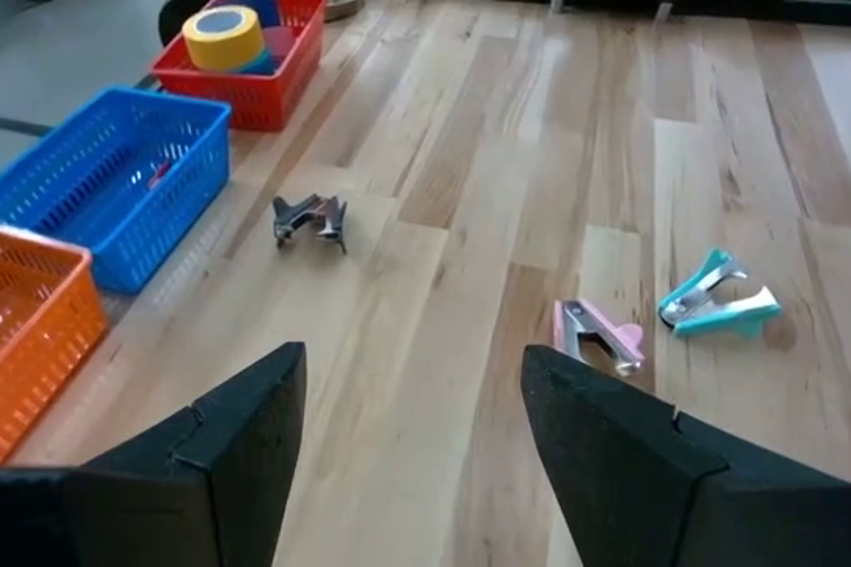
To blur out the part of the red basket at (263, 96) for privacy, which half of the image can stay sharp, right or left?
right
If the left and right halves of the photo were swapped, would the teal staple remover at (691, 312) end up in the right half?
no
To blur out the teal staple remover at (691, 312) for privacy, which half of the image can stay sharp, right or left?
left
